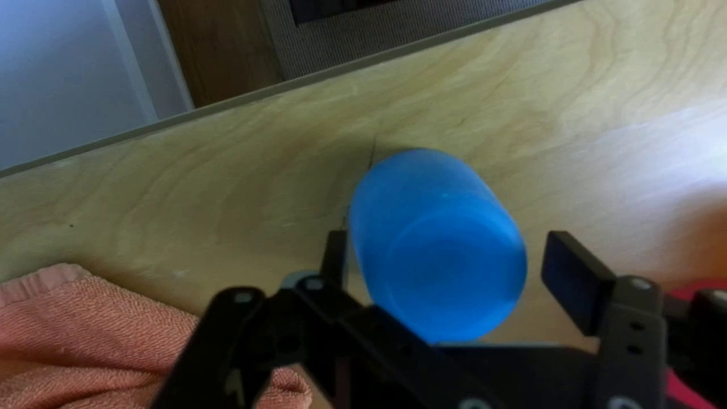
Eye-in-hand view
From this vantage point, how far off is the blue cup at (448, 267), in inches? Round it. 6 in.
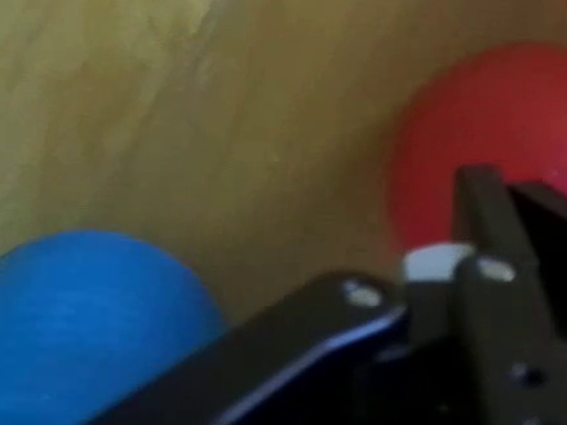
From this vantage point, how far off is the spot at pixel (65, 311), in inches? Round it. 8 in.
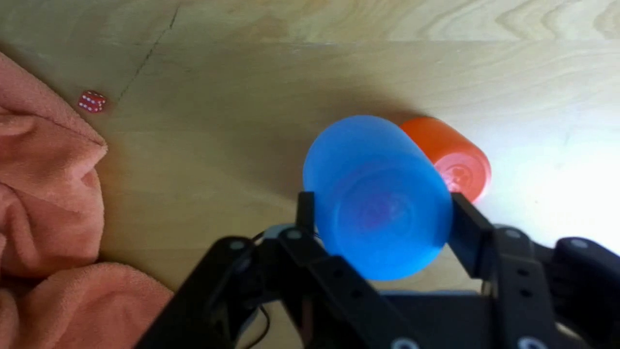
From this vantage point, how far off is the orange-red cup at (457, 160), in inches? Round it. 10 in.
